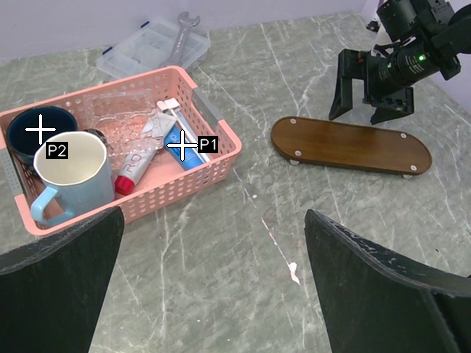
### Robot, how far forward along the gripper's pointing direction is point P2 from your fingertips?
0.261 m

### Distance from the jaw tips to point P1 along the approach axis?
0.289 m

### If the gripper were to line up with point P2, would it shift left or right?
left

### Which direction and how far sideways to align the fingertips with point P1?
left 0.067 m

